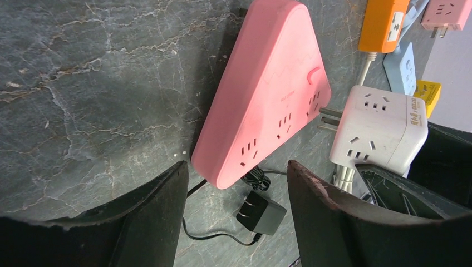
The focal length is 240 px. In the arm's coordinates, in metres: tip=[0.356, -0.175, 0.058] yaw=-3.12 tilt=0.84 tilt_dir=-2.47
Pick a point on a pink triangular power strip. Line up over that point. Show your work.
Pink triangular power strip: pixel (274, 91)
Going straight down, the gripper lands at: (215, 152)
Gap right in the image ≈ 0.042 m
Gap up in the image ≈ 0.037 m
Image right, in the arm's axes = (cos(yaw), sin(yaw)) = (cos(-3.12), sin(-3.12)) = (-1.000, -0.022)
Image up, in the arm's axes = (-sin(yaw), cos(yaw)) = (0.022, -1.000)
Move = gap right * image right + gap up * image up = 0.042 * (-1.000, -0.022) + 0.037 * (0.022, -1.000) = (-0.041, -0.038) m
Target = tip + move = (0.356, -0.175) + (-0.041, -0.038) = (0.315, -0.213) m
Distance to move = sqrt((-0.041)^2 + (-0.038)^2) = 0.056 m
Lined up already (within 0.02 m)? 0.056 >= 0.02, so no
